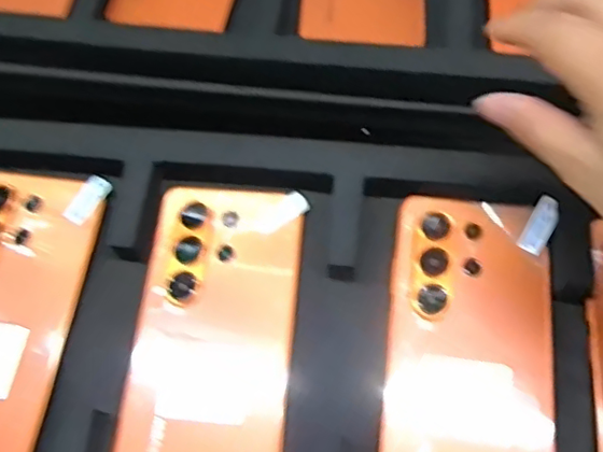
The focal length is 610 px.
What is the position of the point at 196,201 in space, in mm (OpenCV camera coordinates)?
(-58, -14, 336)

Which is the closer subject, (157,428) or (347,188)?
(157,428)

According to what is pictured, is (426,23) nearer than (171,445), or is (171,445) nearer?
(171,445)

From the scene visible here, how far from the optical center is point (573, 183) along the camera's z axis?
9.01 inches

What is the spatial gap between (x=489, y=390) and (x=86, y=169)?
24.3 centimetres

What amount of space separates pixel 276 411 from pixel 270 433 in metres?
0.010

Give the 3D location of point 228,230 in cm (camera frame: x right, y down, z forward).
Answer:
(-4.0, 0.2, 33.1)

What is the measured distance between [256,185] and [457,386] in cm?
14.8

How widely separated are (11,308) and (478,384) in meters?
0.240

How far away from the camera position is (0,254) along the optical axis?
13.01 inches

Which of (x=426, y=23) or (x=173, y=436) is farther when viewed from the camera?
(x=426, y=23)

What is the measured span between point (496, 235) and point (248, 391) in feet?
0.501

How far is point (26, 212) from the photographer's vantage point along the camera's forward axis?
33.9cm

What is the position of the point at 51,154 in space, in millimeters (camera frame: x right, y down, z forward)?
(-141, -41, 342)

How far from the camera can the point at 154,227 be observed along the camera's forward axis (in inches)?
13.02

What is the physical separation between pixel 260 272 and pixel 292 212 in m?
0.038

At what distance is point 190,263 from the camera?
0.326m

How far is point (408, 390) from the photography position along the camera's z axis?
11.69 inches

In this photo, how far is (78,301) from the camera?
1.061ft

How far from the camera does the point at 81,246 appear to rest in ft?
1.085

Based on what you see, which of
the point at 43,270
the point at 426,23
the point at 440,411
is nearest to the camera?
the point at 440,411

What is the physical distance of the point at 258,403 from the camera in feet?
0.995

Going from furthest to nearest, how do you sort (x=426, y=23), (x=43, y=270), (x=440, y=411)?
(x=426, y=23), (x=43, y=270), (x=440, y=411)
